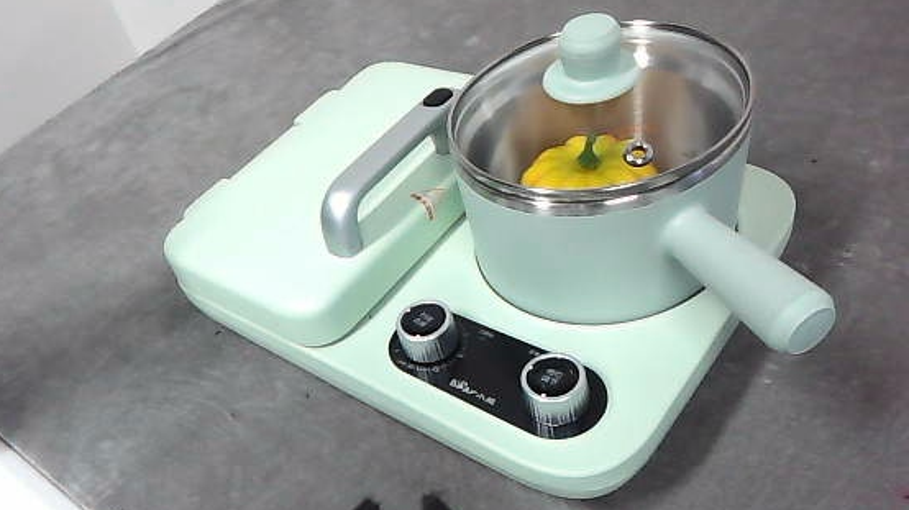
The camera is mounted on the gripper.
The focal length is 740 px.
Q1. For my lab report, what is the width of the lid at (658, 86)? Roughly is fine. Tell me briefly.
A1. I'd estimate 10 centimeters.

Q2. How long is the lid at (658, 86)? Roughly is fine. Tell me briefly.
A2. It comes to about 15 centimeters.

